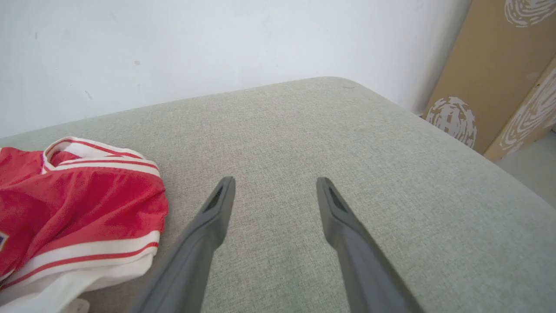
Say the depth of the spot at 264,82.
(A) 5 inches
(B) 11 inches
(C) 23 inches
(C) 23 inches
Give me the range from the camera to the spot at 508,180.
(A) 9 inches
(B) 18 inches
(A) 9 inches
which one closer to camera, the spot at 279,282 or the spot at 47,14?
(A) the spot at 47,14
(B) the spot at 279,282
(B) the spot at 279,282
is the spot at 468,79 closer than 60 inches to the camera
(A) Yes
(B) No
(A) Yes
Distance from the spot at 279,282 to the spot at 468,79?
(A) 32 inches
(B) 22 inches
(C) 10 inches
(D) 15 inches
(A) 32 inches
